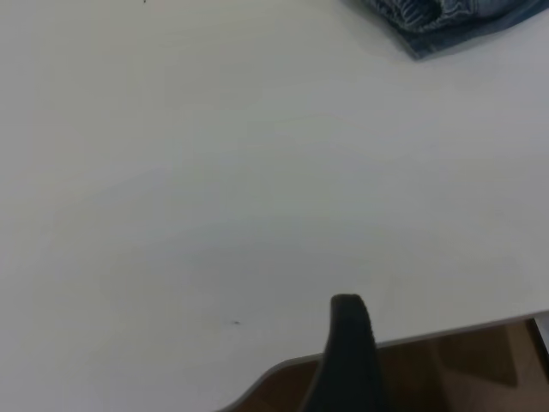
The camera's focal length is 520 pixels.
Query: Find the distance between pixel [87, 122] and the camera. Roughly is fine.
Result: 47 centimeters
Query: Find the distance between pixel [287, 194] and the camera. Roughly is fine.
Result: 42 centimeters
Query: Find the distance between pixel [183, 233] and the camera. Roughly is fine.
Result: 41 centimeters
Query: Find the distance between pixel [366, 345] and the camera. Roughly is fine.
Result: 10 centimeters
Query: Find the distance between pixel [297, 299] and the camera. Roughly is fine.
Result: 37 centimeters
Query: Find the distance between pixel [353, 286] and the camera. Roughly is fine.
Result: 37 centimeters
